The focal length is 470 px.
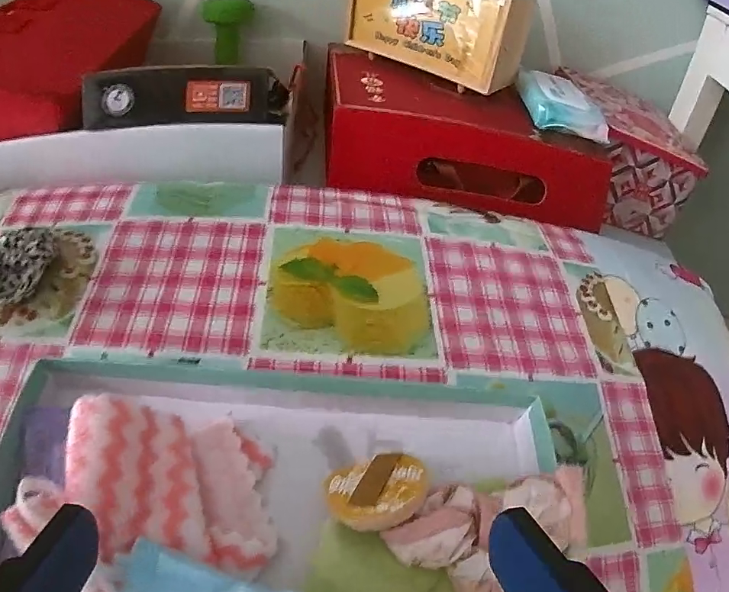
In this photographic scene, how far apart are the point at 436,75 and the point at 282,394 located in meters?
0.468

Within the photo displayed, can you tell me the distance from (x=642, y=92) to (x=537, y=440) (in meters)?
0.699

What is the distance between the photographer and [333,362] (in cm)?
28.1

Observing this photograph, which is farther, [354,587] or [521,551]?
[354,587]

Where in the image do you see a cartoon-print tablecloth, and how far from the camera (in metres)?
[510, 291], 0.350 metres

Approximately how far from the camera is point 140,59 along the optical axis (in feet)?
1.716

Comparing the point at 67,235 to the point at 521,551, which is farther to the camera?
the point at 67,235

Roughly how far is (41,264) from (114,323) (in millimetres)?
74

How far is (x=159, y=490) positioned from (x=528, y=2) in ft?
1.931

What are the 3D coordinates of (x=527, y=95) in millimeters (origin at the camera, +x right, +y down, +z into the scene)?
(203, -246, 510)

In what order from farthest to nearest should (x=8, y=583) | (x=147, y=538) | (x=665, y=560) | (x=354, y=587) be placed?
1. (x=665, y=560)
2. (x=354, y=587)
3. (x=147, y=538)
4. (x=8, y=583)

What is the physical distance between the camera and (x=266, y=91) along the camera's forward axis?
0.401m

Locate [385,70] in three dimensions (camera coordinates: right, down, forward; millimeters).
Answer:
(34, -278, 531)

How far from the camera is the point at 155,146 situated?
398mm

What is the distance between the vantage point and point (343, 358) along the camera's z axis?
0.284m

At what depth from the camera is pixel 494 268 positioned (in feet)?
1.186

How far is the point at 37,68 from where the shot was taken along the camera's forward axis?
36.0cm

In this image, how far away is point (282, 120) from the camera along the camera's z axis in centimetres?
41.6

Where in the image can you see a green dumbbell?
[227, 24]
